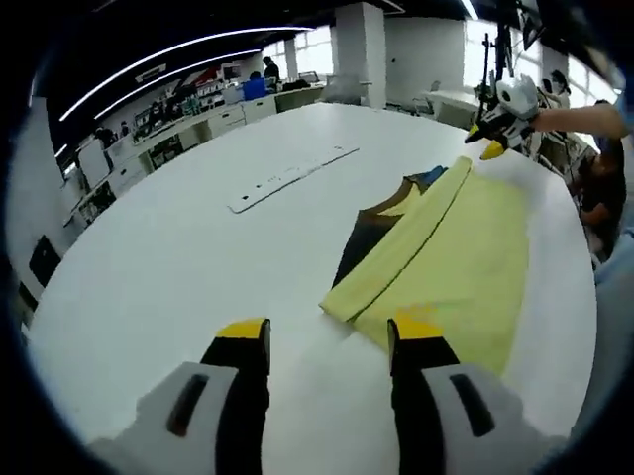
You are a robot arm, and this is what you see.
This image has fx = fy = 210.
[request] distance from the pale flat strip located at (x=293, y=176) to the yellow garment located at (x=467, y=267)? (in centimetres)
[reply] roughly 29.5 centimetres
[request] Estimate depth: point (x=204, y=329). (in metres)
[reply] roughly 0.163 metres
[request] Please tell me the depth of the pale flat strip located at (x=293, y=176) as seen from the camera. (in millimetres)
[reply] roughly 347 millimetres
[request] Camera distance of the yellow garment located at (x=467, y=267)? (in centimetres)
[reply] roughly 18.0 centimetres
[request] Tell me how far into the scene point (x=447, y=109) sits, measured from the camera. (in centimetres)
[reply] roughly 165.2 centimetres
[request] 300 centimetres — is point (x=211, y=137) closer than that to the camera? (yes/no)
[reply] yes
